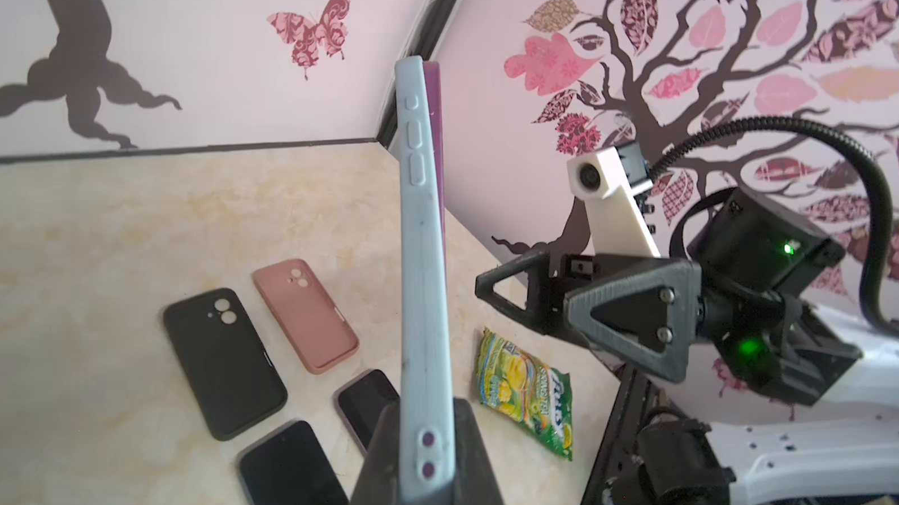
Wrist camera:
Q: Using only one horizontal arrow key, which one, left or right, walks a crosshair from the slim pink phone located at 318,331 onto the green snack packet located at 525,388?
A: right
Q: Suppose someone at the camera is told the slim pink phone located at 318,331 is leftward of the green snack packet located at 525,388. Were they told the truth?
A: yes
